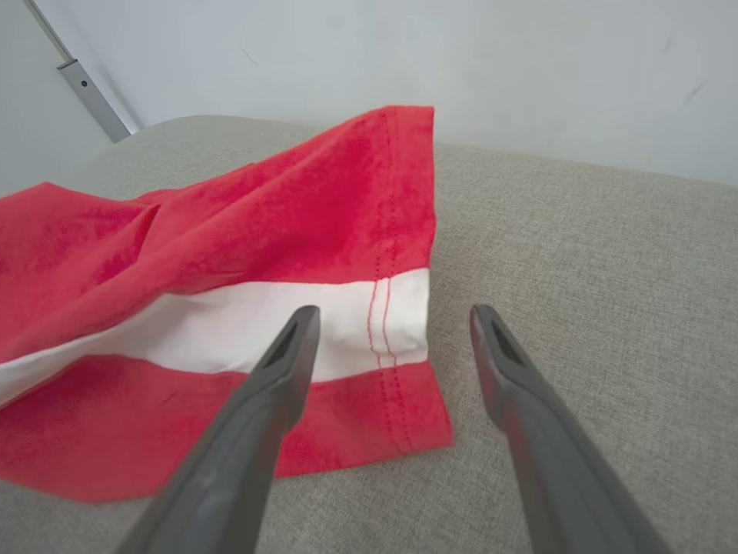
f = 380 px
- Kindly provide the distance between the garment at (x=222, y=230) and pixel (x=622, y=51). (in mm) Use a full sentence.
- Measured in 3D, the distance from the garment at (x=222, y=230) to pixel (x=622, y=51) is 362 mm.
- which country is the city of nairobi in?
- kenya
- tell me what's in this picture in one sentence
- a red cloth with a white stripe is lying loosely on a grey woven-looking surface next to a pale wall.
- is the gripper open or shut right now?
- open
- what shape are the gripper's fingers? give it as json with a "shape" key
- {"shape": "long and tapered"}
